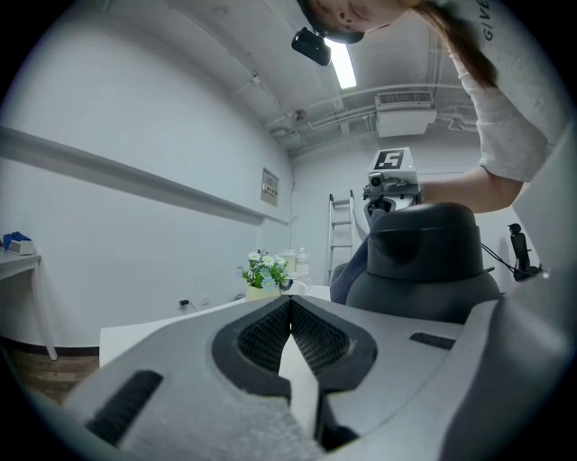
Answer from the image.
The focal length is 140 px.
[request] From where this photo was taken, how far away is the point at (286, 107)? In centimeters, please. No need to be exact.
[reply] 184
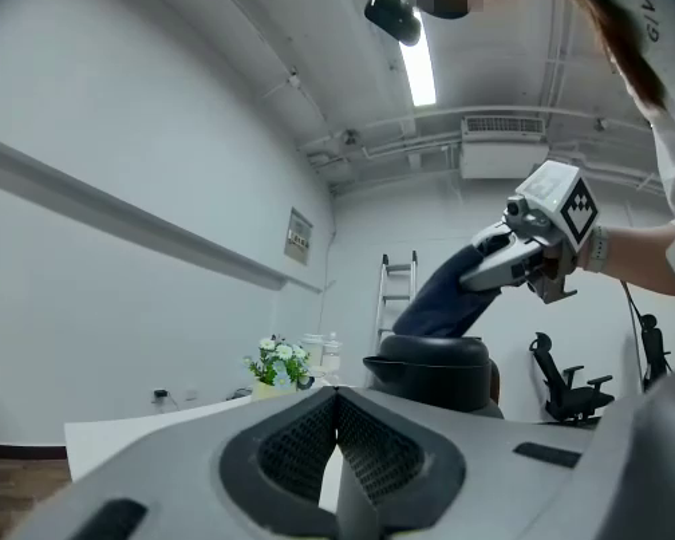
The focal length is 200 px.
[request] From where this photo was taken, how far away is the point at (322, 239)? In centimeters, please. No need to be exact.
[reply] 280
